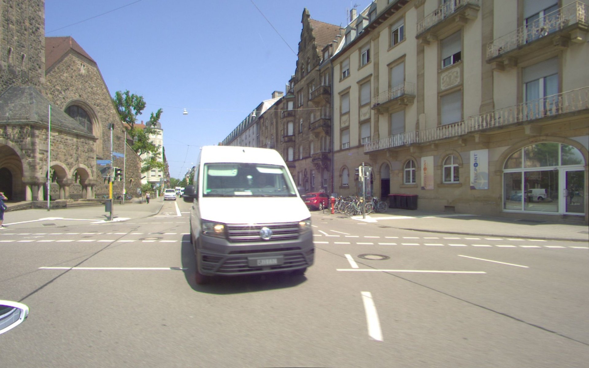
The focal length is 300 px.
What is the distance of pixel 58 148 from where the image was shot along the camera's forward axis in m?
26.4

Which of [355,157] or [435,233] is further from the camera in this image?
[355,157]

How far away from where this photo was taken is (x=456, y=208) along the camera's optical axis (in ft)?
62.0

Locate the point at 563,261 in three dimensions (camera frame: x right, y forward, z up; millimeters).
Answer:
(6321, 7099, -1635)

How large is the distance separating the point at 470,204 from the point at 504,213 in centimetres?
202

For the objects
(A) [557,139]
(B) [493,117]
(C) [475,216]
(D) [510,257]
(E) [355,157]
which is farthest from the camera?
(E) [355,157]

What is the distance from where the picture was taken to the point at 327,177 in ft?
115

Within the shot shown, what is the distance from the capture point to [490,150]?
16.8m

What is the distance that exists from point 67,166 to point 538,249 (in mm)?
33623

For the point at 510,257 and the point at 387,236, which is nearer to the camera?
the point at 510,257

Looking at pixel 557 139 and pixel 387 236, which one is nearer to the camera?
pixel 387 236

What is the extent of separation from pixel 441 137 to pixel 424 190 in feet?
12.7

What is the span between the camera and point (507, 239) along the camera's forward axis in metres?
10.6

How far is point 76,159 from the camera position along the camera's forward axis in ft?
93.1

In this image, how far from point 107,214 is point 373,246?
19.8 m

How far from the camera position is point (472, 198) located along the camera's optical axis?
17834 mm

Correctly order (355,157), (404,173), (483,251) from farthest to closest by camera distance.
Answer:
(355,157) > (404,173) > (483,251)

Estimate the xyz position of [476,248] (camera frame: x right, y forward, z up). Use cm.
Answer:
(528, 877, -165)

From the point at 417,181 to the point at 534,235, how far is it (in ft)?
35.6

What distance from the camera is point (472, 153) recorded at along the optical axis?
1779 cm

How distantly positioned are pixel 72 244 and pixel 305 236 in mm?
8033

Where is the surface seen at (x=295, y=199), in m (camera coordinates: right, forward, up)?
(0.02, 5.67, -0.18)

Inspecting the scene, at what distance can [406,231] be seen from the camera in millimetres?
13232
